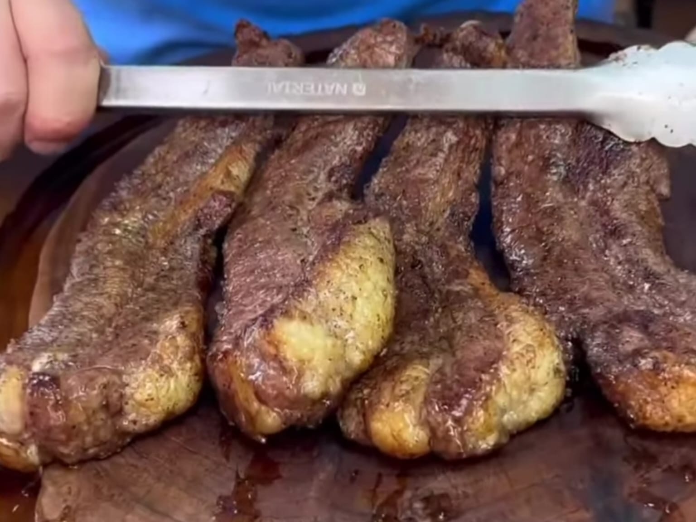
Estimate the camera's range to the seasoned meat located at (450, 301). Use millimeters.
roughly 739 millimeters
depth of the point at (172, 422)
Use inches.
roughly 28.6 inches
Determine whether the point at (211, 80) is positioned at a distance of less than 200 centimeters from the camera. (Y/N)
Y
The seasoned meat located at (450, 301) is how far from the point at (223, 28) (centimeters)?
roughly 29.5 centimeters
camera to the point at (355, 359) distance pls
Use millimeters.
roughly 697 millimeters
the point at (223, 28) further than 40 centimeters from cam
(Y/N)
Y
